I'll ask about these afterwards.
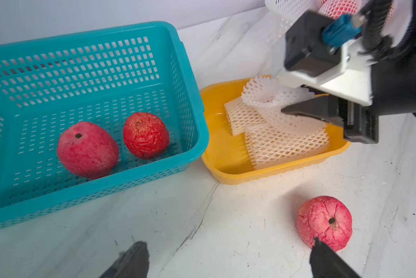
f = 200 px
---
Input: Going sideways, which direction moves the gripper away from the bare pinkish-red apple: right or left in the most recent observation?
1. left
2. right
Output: 1
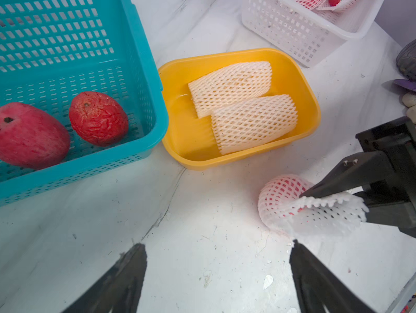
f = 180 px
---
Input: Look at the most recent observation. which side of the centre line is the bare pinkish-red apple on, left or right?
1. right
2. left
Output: 2
